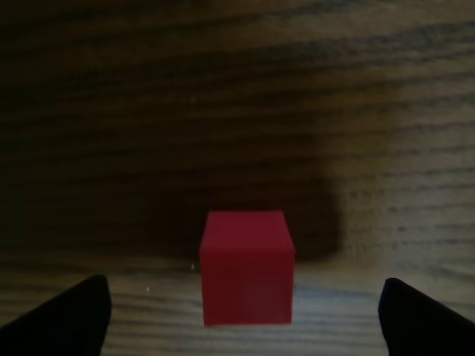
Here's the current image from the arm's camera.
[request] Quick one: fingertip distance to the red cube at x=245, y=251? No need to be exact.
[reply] That's about 2 cm.
